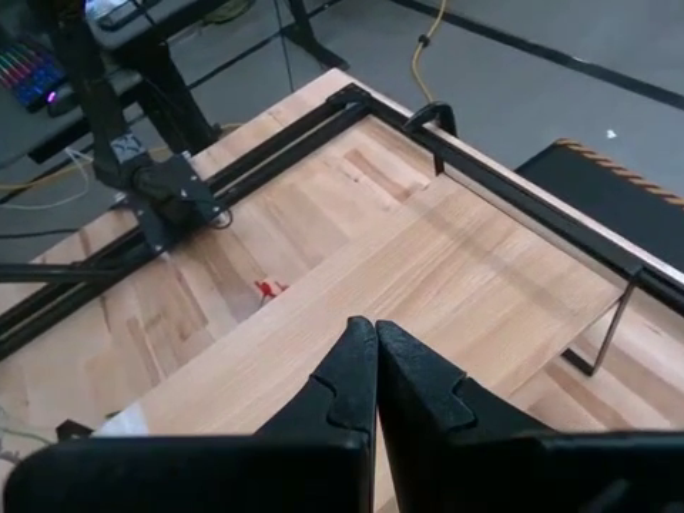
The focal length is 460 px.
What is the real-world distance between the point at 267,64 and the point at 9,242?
68.72 inches

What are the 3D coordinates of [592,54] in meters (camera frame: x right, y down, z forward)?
(1.161, -0.937, 2.127)

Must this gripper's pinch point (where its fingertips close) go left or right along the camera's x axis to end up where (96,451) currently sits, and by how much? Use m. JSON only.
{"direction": "left", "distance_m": 0.028}

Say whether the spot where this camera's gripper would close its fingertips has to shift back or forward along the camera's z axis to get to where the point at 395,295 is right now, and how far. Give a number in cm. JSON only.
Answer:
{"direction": "forward", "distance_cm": 28.3}

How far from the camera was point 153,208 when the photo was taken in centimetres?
68.3

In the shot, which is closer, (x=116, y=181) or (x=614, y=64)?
(x=116, y=181)

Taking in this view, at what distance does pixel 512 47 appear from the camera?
2.318 metres

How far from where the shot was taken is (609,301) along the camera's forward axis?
340mm

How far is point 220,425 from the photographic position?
1.190 ft

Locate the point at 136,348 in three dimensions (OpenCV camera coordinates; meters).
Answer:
(-0.282, 0.125, 0.623)

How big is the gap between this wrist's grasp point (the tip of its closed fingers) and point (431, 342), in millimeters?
261

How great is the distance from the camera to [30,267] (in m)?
0.632

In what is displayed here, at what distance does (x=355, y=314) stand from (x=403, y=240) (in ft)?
0.279

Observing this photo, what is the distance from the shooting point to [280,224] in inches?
27.17

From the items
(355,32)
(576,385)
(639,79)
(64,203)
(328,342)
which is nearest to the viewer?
(328,342)

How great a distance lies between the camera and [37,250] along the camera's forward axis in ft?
7.446

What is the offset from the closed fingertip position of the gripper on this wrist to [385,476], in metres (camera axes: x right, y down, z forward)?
(0.020, 0.131, 0.202)

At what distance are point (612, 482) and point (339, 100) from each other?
32.73 inches

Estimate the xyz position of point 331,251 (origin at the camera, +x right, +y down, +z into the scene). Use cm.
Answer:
(-1.5, -0.7, 63.3)

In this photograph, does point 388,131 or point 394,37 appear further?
point 394,37

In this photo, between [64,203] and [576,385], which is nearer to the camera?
[576,385]

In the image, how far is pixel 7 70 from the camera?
44.95 inches

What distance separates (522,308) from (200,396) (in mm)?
271

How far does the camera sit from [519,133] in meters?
1.956

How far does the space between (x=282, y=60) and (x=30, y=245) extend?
1737mm

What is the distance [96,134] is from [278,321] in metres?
0.388

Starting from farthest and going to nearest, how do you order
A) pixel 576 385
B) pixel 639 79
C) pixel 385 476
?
pixel 639 79 > pixel 576 385 > pixel 385 476
